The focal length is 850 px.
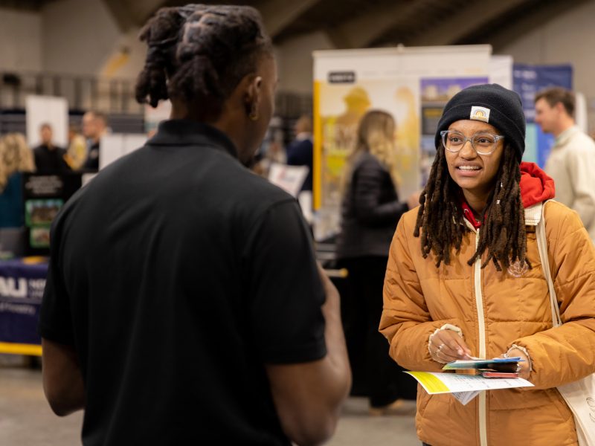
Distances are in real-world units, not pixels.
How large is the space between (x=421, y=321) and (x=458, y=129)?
453 millimetres

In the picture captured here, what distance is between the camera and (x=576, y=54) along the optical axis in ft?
63.5

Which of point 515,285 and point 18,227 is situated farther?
point 18,227

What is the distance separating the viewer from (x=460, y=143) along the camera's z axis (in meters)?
1.95

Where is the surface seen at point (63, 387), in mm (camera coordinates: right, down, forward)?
(-385, 271, 1399)

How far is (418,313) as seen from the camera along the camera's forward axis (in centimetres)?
199

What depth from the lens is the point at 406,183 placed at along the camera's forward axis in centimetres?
590

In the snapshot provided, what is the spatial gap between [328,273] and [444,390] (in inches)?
135

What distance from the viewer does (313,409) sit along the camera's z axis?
121cm

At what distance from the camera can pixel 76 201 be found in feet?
4.36

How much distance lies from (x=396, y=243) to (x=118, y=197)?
93cm

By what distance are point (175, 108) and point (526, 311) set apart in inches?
36.9

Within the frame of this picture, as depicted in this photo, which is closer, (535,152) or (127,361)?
(127,361)

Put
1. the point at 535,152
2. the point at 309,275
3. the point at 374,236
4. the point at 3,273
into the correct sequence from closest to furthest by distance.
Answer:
the point at 309,275 → the point at 374,236 → the point at 3,273 → the point at 535,152

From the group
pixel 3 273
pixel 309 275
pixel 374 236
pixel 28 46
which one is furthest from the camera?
pixel 28 46

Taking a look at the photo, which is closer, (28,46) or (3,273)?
(3,273)

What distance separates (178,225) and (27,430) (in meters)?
3.87

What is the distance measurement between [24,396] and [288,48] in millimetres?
16446

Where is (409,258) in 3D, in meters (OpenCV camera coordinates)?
(0.26, 0.08, 2.01)

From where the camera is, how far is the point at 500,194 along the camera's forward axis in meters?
1.93

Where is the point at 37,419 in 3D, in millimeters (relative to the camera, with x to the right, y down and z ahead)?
(-1486, 1125, 4863)

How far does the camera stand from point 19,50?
16.5 meters

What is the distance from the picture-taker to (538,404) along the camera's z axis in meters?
1.82
